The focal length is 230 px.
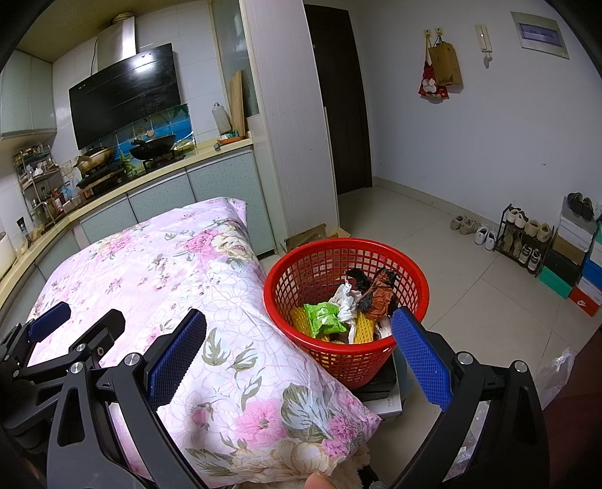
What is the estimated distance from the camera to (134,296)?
0.293 meters

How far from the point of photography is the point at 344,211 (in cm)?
194.7

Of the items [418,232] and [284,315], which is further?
[418,232]

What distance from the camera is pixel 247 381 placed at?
0.561 feet

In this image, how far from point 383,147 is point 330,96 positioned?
74.0cm

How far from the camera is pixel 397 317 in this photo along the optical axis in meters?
0.102

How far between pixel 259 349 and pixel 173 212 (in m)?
0.529

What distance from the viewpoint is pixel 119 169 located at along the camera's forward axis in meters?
1.119

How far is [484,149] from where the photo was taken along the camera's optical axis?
44.81 inches

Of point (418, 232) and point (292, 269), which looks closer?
point (292, 269)

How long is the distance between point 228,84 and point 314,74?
29.13 inches

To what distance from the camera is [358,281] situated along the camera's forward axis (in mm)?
338

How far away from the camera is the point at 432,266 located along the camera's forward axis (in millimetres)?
1193

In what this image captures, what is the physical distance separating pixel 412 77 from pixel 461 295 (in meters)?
1.694

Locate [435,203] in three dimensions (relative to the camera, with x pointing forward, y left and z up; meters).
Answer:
(1.783, -1.214, 0.392)

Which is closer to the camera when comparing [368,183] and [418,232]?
[418,232]

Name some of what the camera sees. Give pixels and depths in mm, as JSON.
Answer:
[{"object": "trash", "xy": [350, 305], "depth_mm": 309}, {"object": "red basket", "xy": [301, 263], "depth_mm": 349}]

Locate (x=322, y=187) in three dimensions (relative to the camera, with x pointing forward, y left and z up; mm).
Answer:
(1167, -123, 311)
